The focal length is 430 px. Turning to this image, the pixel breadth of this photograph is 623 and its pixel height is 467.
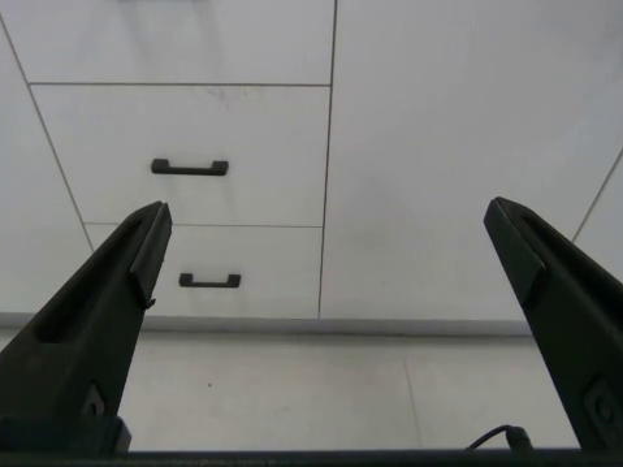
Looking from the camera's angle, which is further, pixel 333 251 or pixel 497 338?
pixel 497 338

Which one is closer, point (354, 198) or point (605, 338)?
point (605, 338)

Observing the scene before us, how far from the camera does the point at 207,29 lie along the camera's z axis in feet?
1.546

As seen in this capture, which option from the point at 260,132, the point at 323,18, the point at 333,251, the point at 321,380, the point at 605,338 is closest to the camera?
the point at 605,338

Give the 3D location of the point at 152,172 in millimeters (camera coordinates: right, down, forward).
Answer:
(-209, -80, 557)

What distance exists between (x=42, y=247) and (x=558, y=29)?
30.23 inches

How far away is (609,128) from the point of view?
551 mm

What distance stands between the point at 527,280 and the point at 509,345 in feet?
2.784

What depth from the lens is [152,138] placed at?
0.550 metres

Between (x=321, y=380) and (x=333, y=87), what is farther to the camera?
(x=321, y=380)

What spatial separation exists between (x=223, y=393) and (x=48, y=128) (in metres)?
0.504

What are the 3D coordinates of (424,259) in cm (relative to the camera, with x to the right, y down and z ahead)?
(17.9, 4.2, 68.1)

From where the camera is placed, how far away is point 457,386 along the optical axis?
786 millimetres

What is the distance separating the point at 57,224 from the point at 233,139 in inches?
12.46

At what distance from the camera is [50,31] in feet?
1.556

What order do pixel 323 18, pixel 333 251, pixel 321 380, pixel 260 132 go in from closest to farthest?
pixel 323 18, pixel 260 132, pixel 333 251, pixel 321 380

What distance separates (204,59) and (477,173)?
1.249 ft

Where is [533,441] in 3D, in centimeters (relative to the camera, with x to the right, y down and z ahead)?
(37.5, 35.2, 72.0)

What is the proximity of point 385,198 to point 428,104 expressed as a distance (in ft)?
0.461

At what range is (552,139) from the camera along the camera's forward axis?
0.559m

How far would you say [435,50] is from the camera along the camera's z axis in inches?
19.20

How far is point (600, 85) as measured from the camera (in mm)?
517

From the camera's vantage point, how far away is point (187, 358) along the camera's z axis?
80.2cm
